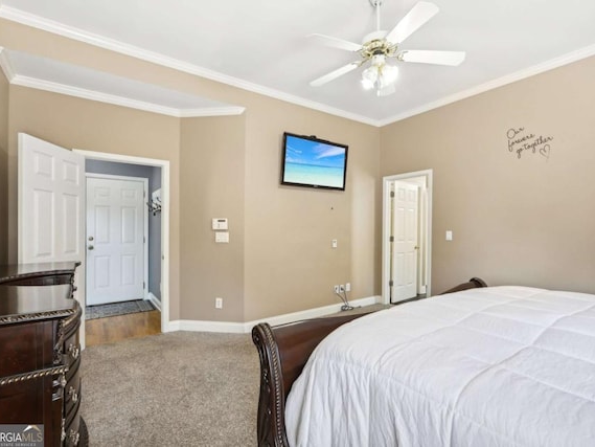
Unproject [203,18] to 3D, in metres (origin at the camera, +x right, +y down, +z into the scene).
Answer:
(-0.73, -1.61, 2.46)

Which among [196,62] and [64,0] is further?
[196,62]

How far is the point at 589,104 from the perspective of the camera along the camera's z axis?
2.68 metres

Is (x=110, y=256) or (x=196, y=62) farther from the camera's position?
(x=110, y=256)

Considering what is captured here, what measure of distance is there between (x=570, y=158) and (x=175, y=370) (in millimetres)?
4089

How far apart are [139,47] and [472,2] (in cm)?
280

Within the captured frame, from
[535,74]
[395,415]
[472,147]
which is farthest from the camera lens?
[472,147]

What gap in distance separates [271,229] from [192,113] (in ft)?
5.43

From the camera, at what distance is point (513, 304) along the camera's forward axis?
178cm

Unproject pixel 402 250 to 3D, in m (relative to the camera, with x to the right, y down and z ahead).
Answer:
(1.67, 0.43, 4.83)

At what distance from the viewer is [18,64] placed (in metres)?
2.72

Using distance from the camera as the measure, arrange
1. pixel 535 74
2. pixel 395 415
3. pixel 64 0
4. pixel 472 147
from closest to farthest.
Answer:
pixel 395 415, pixel 64 0, pixel 535 74, pixel 472 147

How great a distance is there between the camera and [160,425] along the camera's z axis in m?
1.99

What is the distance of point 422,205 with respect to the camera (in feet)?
17.3

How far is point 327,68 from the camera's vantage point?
3168 millimetres

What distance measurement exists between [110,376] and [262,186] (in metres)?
2.35

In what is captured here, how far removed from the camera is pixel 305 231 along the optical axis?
4108 millimetres

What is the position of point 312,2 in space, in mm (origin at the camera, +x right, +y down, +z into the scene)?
(110, -1592, 2228)

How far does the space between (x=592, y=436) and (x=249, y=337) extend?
3.16 m

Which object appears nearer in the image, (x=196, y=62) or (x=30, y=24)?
(x=30, y=24)

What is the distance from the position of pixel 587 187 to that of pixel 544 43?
1347 mm

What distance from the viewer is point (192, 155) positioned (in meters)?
3.75

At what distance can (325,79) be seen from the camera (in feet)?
8.35
